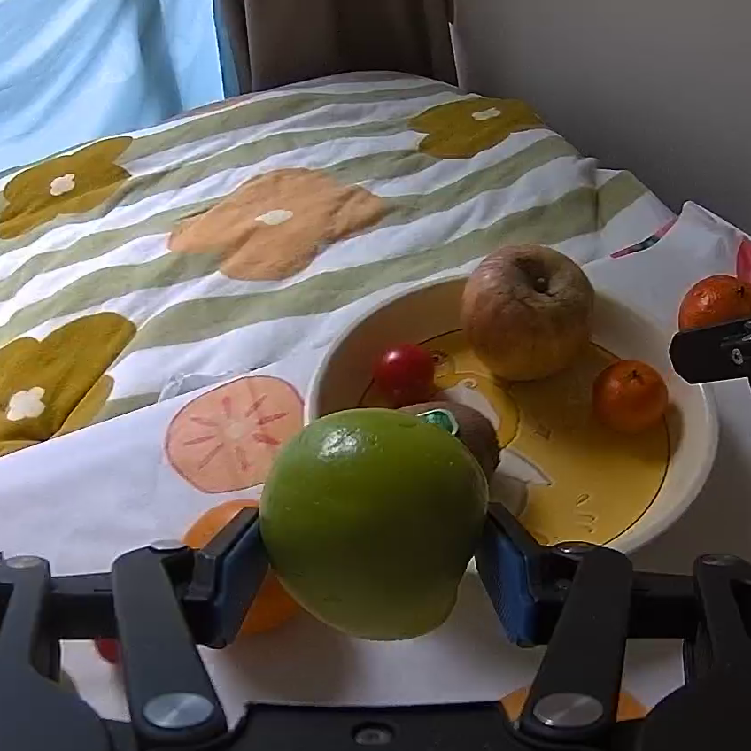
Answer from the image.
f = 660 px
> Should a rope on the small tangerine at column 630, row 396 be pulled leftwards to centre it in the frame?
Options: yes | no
yes
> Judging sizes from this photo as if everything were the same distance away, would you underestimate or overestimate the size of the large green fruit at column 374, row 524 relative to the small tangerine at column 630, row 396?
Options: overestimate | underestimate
overestimate
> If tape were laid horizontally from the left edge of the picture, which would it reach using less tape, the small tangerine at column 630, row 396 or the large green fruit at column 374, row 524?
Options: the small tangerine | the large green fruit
the large green fruit
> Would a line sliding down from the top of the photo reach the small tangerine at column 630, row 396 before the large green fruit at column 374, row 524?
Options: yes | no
yes
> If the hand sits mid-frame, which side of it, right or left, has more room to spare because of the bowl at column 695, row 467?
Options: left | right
left
